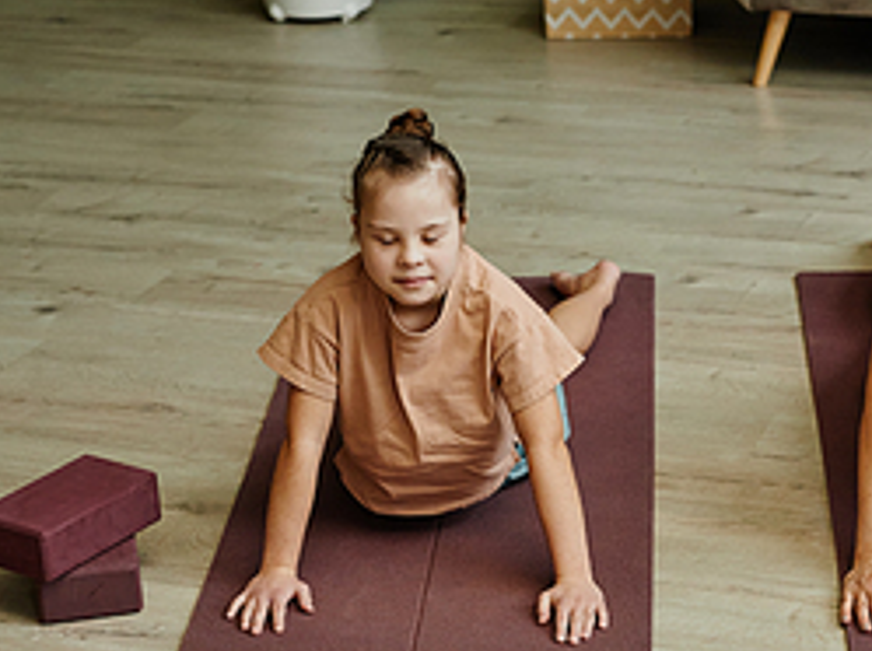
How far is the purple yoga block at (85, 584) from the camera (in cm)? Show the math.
Opposite edges: (37, 588), (140, 574)
Real size ≈ 12.0 cm
Size in pixels = √((140 - 37)² + (588 - 574)²) = 104 px
Focal length ≈ 1650 px
Distance = focal length · real size / size in pixels = 1650 · 12.0 / 104 = 190.4 cm
